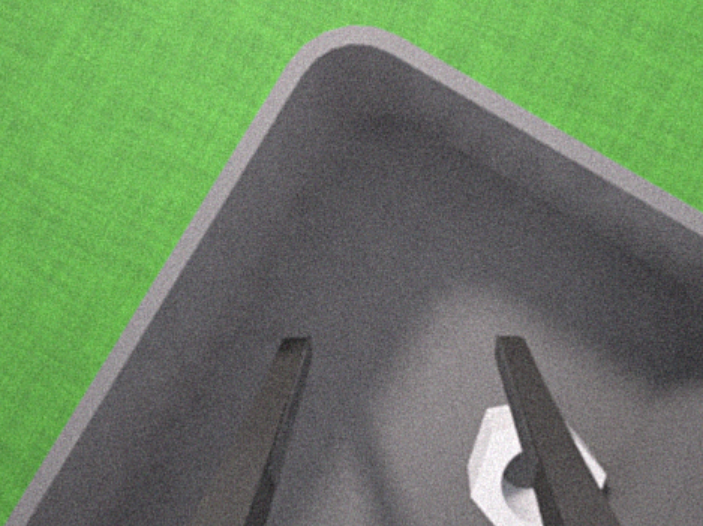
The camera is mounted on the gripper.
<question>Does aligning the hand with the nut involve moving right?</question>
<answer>Yes</answer>
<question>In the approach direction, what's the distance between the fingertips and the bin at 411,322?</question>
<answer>In the pointing direction, the distance still to close between the jaws and the bin is 2.2 centimetres.</answer>
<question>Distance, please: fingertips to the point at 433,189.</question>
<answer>The Euclidean distance from the gripper fingertips to the point at 433,189 is 5.0 centimetres.</answer>
